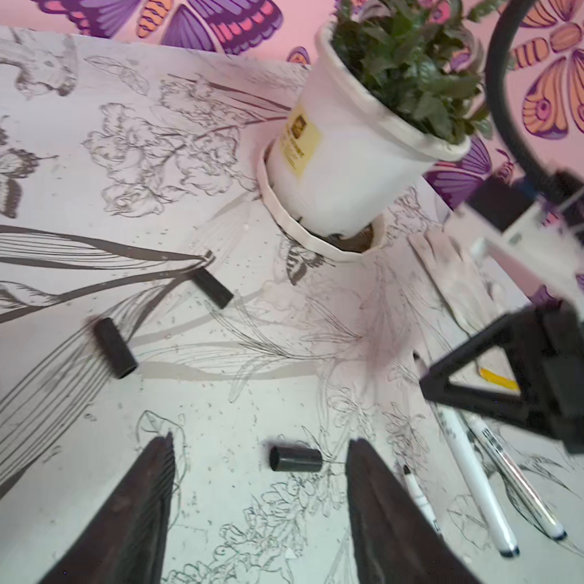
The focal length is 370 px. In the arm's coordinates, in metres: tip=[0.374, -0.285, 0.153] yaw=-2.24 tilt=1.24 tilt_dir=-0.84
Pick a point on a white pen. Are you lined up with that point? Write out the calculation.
White pen: at (455, 433)
Spot straight below the gripper: (134, 534)
Offset right in the image ≈ 0.261 m
Offset up in the image ≈ 0.076 m
Image right, in the arm's axes = (cos(yaw), sin(yaw)) = (cos(-2.24), sin(-2.24)) = (-0.620, -0.784)
Image up, in the arm's axes = (-sin(yaw), cos(yaw)) = (0.784, -0.620)
Move = offset right · image right + offset up · image up = 0.261 · (-0.620, -0.784) + 0.076 · (0.784, -0.620) = (-0.102, -0.252) m
Goal = tip + move = (0.374, -0.285) + (-0.102, -0.252) = (0.272, -0.537) m
Length of the move = √((-0.102)² + (-0.252)²) = 0.272 m
Lined up (within 0.02 m)? 0.272 ≥ 0.02, so no
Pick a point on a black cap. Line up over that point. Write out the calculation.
Black cap: at (289, 458)
Spot straight below the gripper: (134, 534)
Offset right in the image ≈ 0.086 m
Offset up in the image ≈ 0.038 m
Image right, in the arm's axes = (cos(yaw), sin(yaw)) = (cos(-2.24), sin(-2.24)) = (-0.620, -0.784)
Image up, in the arm's axes = (-sin(yaw), cos(yaw)) = (0.784, -0.620)
Move = offset right · image right + offset up · image up = 0.086 · (-0.620, -0.784) + 0.038 · (0.784, -0.620) = (-0.024, -0.091) m
Goal = tip + move = (0.374, -0.285) + (-0.024, -0.091) = (0.350, -0.376) m
Length of the move = √((-0.024)² + (-0.091)²) = 0.094 m
Lined up to begin with (within 0.02 m)? 0.094 ≥ 0.02, so no
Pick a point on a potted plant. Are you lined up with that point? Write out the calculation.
Potted plant: at (386, 113)
Spot straight below the gripper: (134, 534)
Offset right in the image ≈ 0.105 m
Offset up in the image ≈ 0.228 m
Image right, in the arm's axes = (cos(yaw), sin(yaw)) = (cos(-2.24), sin(-2.24)) = (-0.620, -0.784)
Image up, in the arm's axes = (-sin(yaw), cos(yaw)) = (0.784, -0.620)
Move = offset right · image right + offset up · image up = 0.105 · (-0.620, -0.784) + 0.228 · (0.784, -0.620) = (0.114, -0.224) m
Goal = tip + move = (0.374, -0.285) + (0.114, -0.224) = (0.488, -0.509) m
Length of the move = √(0.114² + (-0.224)²) = 0.251 m
Lined up (within 0.02 m)? 0.251 ≥ 0.02, so no
